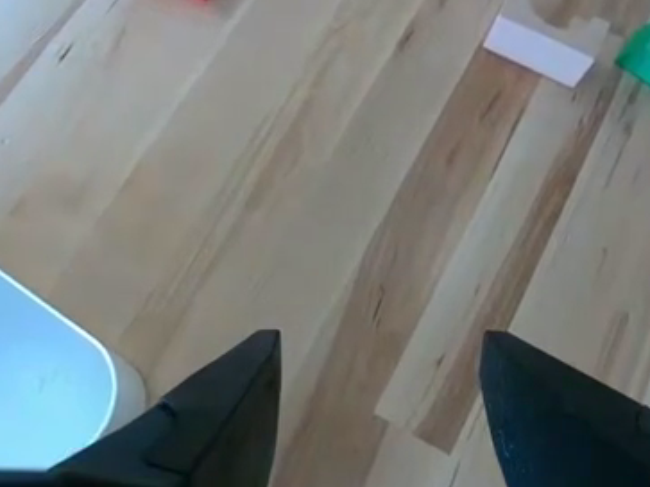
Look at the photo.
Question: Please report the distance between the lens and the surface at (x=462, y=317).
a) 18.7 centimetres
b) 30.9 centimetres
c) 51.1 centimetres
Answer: b

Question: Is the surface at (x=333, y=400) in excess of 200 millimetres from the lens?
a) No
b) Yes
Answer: b

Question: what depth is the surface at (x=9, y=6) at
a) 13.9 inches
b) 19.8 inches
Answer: a

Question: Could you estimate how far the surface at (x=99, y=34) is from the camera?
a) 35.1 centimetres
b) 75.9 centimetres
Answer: a

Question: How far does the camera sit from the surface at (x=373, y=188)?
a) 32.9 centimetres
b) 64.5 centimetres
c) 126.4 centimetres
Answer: a

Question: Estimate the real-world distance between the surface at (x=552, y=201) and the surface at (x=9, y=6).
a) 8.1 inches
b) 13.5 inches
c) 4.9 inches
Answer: b

